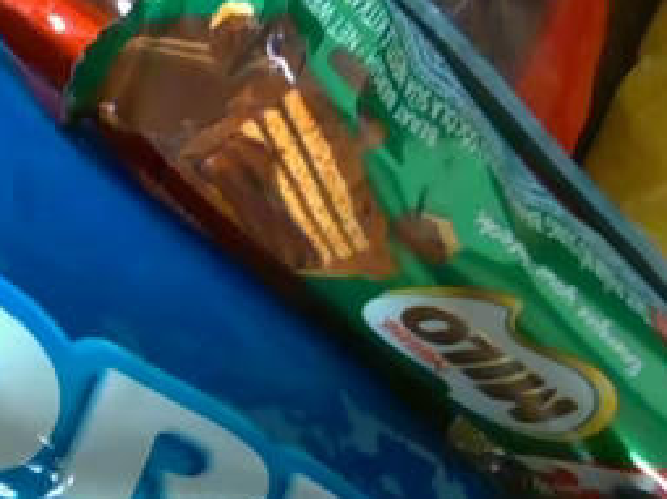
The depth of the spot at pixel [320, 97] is 7.8 centimeters.
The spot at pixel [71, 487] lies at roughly 7.8 centimeters from the camera.
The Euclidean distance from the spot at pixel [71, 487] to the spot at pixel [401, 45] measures 5.2 centimeters.
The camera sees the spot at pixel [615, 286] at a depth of 9.5 centimeters.
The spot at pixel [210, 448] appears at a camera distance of 8.2 centimeters.
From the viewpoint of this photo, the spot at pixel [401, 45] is 8.3 centimeters away.
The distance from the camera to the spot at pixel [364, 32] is 8.0 centimeters.
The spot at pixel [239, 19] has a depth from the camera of 7.7 centimeters.
